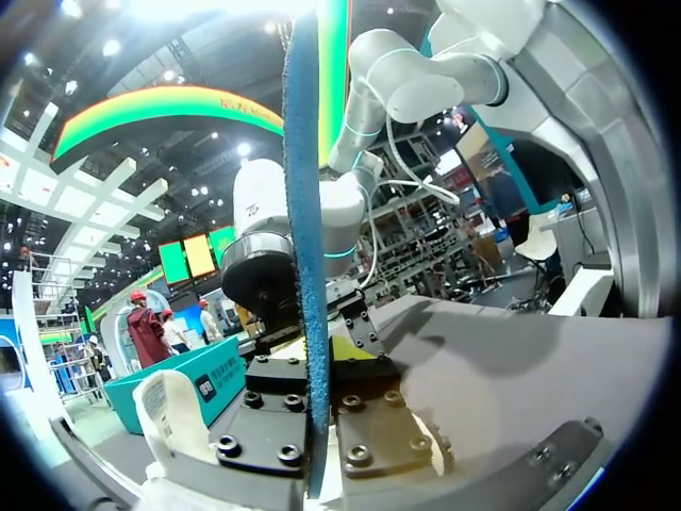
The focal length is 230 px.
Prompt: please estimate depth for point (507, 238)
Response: 3.680 metres

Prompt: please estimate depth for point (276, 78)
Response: 3.902 metres

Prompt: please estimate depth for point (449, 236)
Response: 2.472 metres

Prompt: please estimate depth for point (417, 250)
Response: 2.355 metres

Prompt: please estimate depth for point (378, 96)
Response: 0.304 metres

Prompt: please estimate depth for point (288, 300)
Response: 0.209 metres

